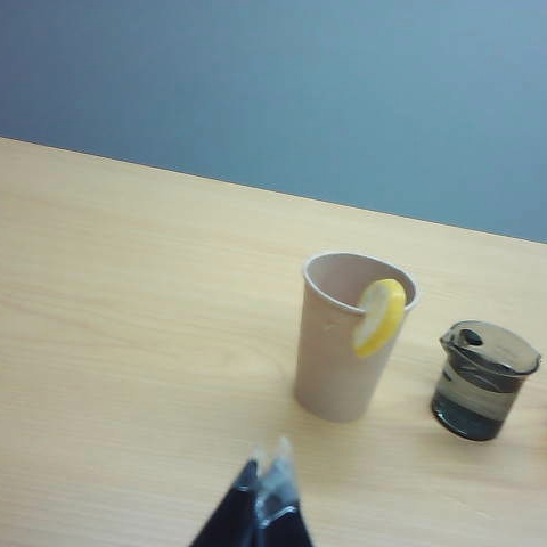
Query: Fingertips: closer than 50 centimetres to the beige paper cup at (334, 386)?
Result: yes
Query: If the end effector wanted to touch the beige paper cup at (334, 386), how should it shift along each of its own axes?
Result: right: 2.1 centimetres, down: 13.9 centimetres, forward: 18.5 centimetres
